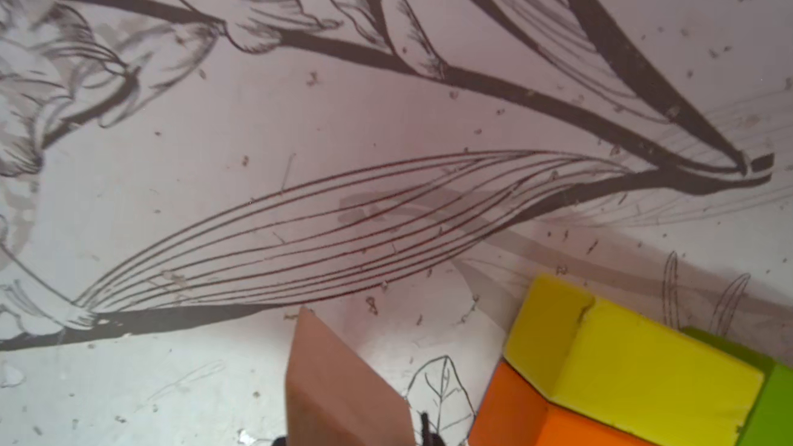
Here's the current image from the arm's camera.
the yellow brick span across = 2.9 cm.
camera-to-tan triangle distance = 8.5 cm.
